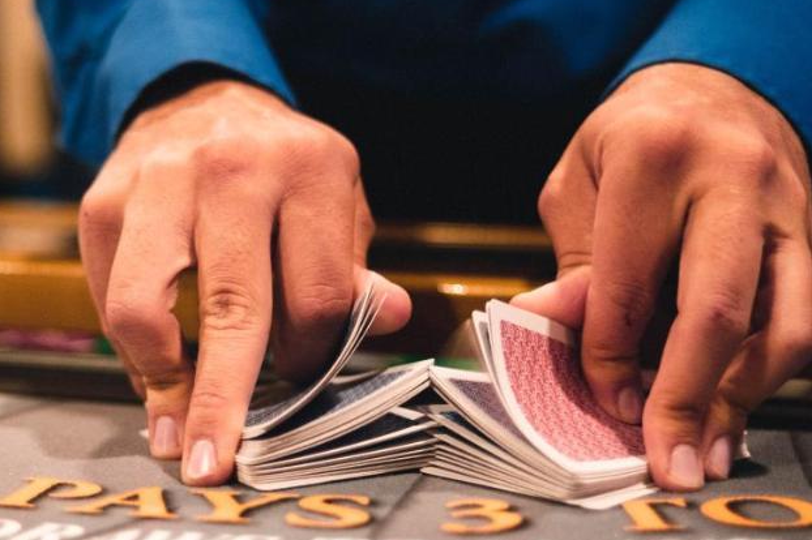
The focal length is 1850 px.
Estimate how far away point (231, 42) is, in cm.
72.1
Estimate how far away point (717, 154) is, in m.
0.598
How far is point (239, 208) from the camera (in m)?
0.618
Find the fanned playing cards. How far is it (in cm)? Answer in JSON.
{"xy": [453, 420], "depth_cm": 61.5}
